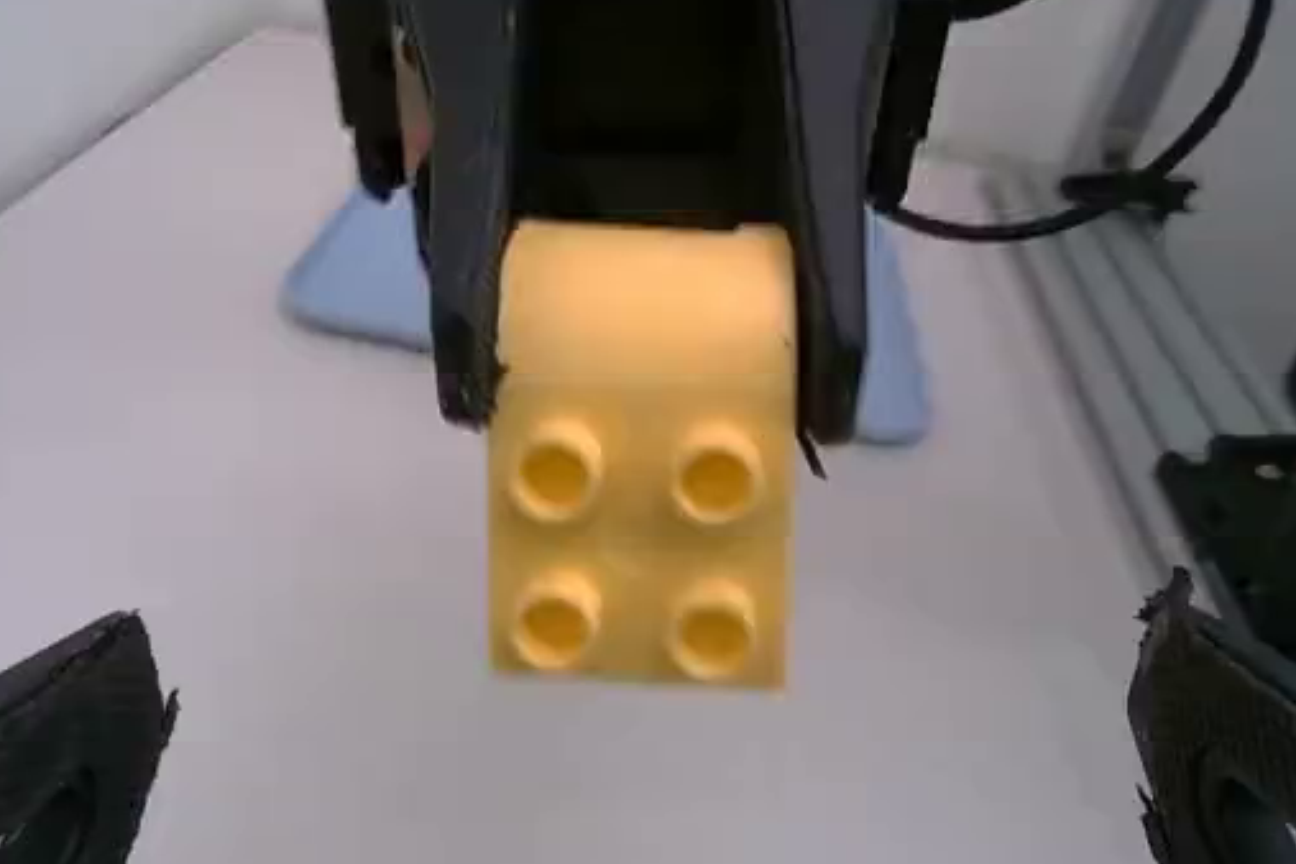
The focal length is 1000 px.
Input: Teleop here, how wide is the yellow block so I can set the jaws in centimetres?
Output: 3.0
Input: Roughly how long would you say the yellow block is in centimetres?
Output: 4.7
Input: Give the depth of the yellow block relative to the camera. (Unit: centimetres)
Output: 10.0
